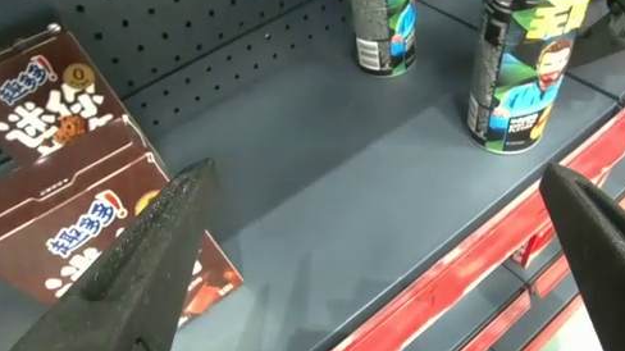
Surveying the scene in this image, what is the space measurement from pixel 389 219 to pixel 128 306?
10.97 inches

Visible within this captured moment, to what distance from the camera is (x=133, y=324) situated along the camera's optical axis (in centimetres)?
7.8

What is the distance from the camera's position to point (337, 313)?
296mm

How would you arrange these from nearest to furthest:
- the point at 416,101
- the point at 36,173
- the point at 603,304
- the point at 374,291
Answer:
1. the point at 603,304
2. the point at 36,173
3. the point at 374,291
4. the point at 416,101

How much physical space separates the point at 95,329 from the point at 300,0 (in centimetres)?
44.6

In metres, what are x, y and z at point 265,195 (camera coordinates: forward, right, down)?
(0.377, -0.039, 0.018)

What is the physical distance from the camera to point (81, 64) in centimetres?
33.2

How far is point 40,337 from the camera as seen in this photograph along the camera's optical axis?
72mm

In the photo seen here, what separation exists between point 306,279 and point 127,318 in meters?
0.249

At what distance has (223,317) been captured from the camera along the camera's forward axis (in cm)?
31.1

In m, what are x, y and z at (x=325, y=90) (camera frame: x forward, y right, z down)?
(0.454, 0.017, -0.091)

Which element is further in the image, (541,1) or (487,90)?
(487,90)

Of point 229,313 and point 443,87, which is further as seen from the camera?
point 443,87

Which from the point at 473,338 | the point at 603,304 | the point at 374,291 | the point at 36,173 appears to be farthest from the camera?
the point at 473,338

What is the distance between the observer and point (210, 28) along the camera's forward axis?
0.428 metres

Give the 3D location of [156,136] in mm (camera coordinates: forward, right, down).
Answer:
(460, -161, -41)

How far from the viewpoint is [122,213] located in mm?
215

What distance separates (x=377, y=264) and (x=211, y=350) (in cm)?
13.4

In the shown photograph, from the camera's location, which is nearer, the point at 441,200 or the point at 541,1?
the point at 541,1

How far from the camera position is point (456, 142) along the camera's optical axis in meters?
0.377

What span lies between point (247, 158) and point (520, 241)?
0.260 metres

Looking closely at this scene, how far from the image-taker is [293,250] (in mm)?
336

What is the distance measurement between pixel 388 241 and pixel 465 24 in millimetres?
313
